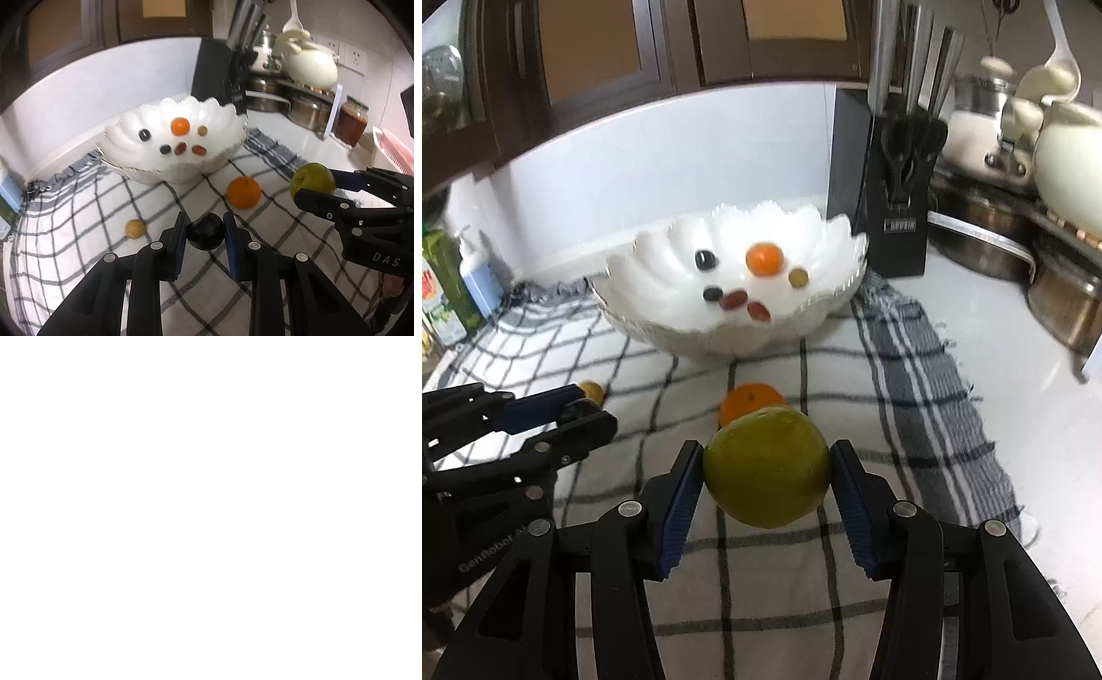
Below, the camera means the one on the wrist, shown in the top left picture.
**Question:** To pick up the dark plum seen at (205, 235), how wide is it across? Round it. Reply in plain English.
**Answer:** From the image, the width of the dark plum seen at (205, 235) is estimated at 3 cm.

**Question:** Give me the depth of the dark plum seen at (205, 235). Round it. Reply in plain English.
**Answer:** The camera sees the dark plum seen at (205, 235) at a depth of 10 cm.

**Question:** What distance separates the small orange fruit seen at (180, 126) from the camera? Round it. Reply in plain English.
**Answer:** The distance from the camera to the small orange fruit seen at (180, 126) is 34 cm.

